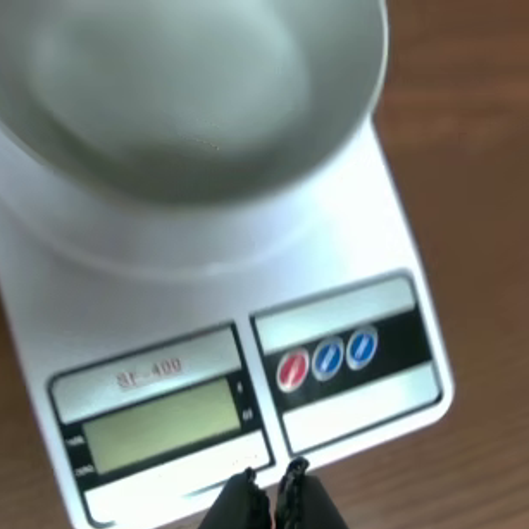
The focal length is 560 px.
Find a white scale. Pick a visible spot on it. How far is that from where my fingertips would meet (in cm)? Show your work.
Where the fingertips would meet: pixel (273, 508), depth ≈ 9.5 cm
White scale: pixel (226, 328), depth ≈ 20.3 cm
Forward = object depth - fingertip depth = 20.3 - 9.5 = 10.8 cm
Right of the fingertips ≈ -1.8 cm
Down from the fingertips ≈ -2.7 cm
Straight-line distance = √(forward² + right² + down²) = √(10.8² + (-1.8)² + (-2.7)²) = 11.3 cm
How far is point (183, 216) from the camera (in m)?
0.14
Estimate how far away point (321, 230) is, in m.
0.21
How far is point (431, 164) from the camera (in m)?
0.26
